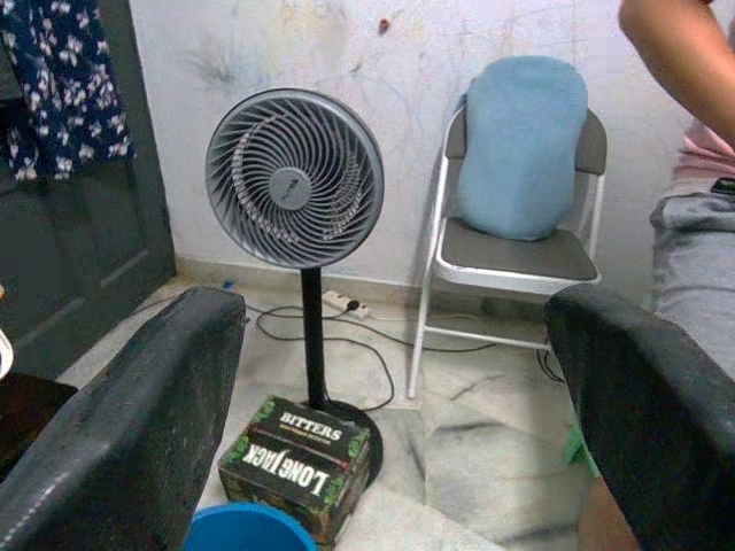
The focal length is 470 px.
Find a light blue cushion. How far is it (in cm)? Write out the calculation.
Position in the image: (526, 102)
Opposite edges: (467, 141), (575, 153)
Size in the image = √((575 - 467)² + (153 - 141)²) = 109 px
Actual size ≈ 26.6 cm
Depth = focal length × actual size / size in the image = 470 × 26.6 / 109 = 114.7 cm
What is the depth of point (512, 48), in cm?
125.0
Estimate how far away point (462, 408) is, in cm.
123.2
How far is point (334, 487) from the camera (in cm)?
83.6
